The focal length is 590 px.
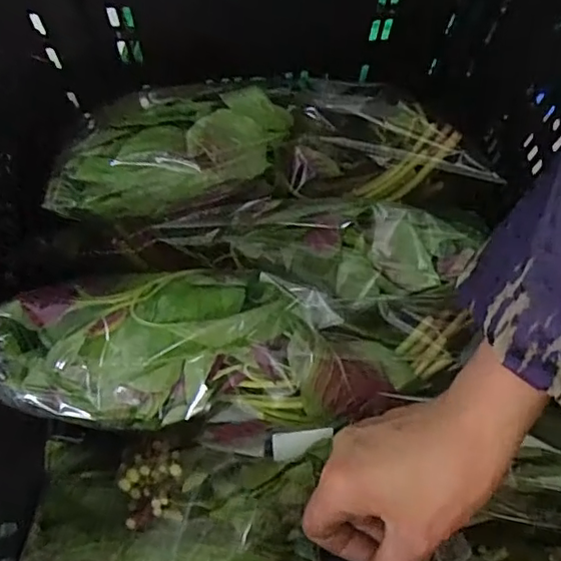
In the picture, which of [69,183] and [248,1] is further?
[248,1]

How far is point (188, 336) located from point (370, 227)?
0.133 m

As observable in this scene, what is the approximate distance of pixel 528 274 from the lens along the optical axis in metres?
0.240

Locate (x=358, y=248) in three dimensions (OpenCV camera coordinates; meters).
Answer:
(0.048, -0.020, 0.364)

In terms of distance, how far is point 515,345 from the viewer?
0.245 meters

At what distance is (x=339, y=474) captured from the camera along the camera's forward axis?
0.283m

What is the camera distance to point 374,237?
36.5cm

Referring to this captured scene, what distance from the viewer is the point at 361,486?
0.277 m

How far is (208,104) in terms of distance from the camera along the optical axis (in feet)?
1.195

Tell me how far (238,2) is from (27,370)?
28.5cm

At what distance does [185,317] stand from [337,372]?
0.289 feet

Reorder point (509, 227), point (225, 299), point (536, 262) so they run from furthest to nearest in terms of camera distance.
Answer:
point (225, 299)
point (509, 227)
point (536, 262)

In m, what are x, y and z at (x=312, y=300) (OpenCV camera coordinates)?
(0.018, 0.011, 0.330)

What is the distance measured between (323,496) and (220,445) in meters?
0.085

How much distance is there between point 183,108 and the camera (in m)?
0.361

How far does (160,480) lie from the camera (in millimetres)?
324

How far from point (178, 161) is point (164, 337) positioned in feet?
0.359

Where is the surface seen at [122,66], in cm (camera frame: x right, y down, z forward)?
(-12.2, -16.6, 45.4)

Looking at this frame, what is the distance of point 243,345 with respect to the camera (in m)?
0.329

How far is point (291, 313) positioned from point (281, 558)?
5.23 inches

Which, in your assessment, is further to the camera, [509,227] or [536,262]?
[509,227]

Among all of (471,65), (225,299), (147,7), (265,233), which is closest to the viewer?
(225,299)

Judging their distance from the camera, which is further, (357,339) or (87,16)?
(87,16)
